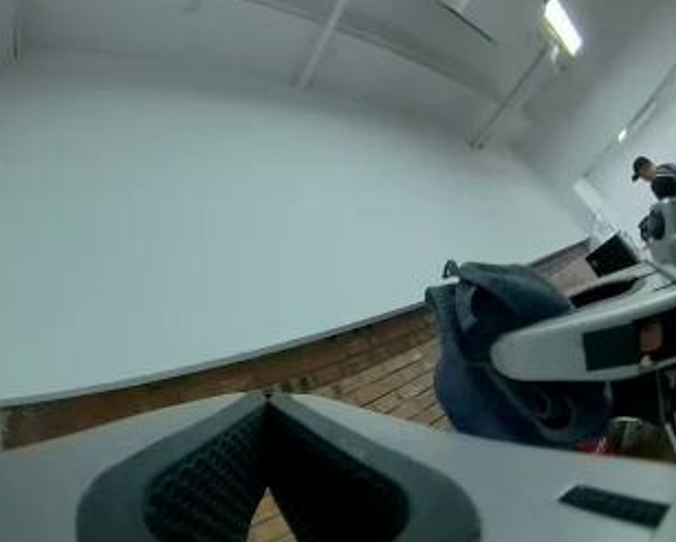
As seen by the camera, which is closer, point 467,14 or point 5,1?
point 5,1

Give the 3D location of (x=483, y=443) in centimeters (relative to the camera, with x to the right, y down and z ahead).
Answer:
(3.9, 4.4, 8.3)

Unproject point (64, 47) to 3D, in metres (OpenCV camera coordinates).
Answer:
(-1.581, -1.347, 1.291)

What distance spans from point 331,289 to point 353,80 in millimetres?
1957

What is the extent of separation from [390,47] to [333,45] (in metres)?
0.51

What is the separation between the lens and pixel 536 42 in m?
2.75

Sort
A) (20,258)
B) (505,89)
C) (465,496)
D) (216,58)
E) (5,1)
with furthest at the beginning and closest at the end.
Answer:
(505,89) > (216,58) > (5,1) > (20,258) > (465,496)

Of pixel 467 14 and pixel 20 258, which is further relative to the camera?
pixel 467 14

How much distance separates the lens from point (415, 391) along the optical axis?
1341 millimetres

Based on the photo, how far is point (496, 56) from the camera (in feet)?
9.34

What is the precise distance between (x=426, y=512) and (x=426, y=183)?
2.25 m

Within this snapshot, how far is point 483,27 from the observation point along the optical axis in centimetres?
230.7

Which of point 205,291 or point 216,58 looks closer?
point 205,291

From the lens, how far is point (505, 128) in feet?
12.02

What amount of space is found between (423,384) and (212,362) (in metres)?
0.89

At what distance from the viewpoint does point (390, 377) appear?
131.9 centimetres

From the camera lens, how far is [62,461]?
0.06 metres

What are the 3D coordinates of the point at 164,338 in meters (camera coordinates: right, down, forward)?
(-0.473, 0.198, 0.837)

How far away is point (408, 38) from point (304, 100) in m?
1.07

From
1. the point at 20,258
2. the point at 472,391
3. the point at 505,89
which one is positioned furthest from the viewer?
the point at 505,89

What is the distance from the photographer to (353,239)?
4.860 ft

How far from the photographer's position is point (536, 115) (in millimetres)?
3670

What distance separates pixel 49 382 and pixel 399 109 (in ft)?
10.28
